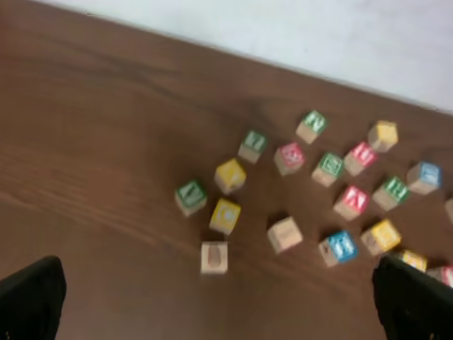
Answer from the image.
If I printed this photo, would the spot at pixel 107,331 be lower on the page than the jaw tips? yes
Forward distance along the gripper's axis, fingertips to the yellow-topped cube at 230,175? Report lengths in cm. around 30.5 centimeters
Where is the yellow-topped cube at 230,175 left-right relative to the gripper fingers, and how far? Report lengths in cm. right: 1.9 centimeters
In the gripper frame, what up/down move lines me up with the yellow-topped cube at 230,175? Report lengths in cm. down: 13.2 centimeters
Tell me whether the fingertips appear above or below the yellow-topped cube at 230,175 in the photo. below
